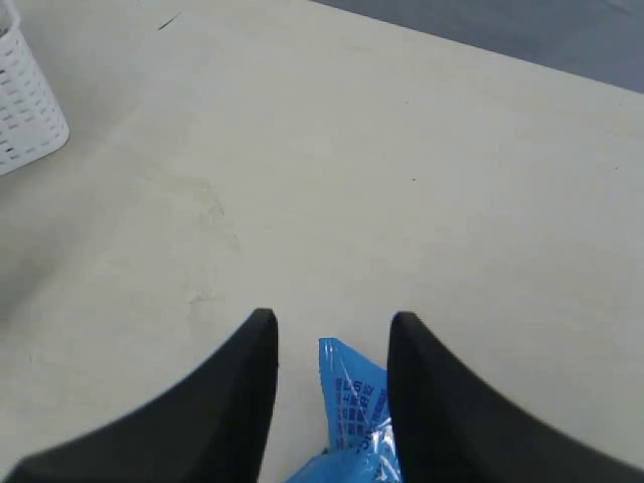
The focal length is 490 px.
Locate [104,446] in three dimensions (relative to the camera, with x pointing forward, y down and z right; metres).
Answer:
(0.060, 0.027, -0.026)

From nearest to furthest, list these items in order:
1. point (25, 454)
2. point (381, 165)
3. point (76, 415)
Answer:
point (25, 454) < point (76, 415) < point (381, 165)

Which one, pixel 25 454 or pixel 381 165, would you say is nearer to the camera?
pixel 25 454

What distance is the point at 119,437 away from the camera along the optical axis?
0.206 feet

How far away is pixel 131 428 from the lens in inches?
2.58

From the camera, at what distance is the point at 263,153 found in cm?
37.5

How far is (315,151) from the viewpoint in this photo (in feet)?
1.246

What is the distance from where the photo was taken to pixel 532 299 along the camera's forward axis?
32.0cm

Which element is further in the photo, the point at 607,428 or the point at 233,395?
the point at 607,428

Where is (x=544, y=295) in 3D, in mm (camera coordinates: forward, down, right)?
(322, 47, 144)

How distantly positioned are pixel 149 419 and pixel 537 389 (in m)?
0.268

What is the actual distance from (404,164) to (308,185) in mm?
75

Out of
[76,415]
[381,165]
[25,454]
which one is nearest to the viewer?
[25,454]

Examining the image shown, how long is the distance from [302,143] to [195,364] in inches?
12.12

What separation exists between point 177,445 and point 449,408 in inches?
1.79

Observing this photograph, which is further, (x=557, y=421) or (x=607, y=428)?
(x=607, y=428)

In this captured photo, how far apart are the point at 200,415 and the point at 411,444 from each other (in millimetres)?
47

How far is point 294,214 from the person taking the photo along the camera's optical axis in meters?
0.343

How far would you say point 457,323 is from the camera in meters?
0.305

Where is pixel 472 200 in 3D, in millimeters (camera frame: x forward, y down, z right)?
(360, -15, 110)

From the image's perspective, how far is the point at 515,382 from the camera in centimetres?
28.8

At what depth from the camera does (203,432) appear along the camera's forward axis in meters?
0.073

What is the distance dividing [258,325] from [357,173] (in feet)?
0.882
